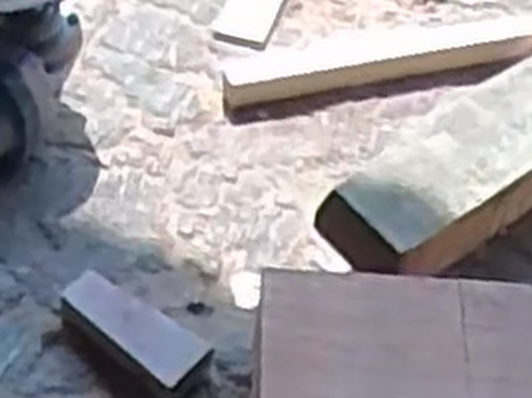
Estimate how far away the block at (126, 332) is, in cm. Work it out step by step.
Opposite edges: (65, 288), (196, 375)
True size ≈ 8.5 cm
Size in the image = √((196 − 65)² + (375 − 288)²) = 157 px
Focal length ≈ 1230 px
Depth = focal length × true size / size in the image = 1230 × 8.5 / 157 = 66.6 cm
